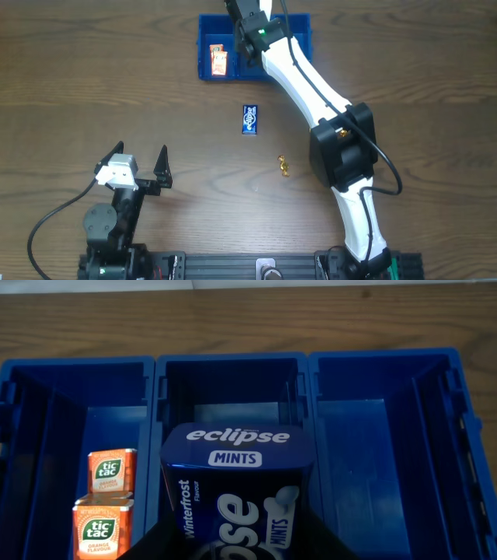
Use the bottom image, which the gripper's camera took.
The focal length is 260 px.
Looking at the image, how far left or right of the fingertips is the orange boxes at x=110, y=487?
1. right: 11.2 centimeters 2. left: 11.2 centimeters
2.
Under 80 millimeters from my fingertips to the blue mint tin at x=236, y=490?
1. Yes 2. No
1.
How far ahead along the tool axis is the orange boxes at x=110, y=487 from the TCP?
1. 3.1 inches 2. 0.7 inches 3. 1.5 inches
1.
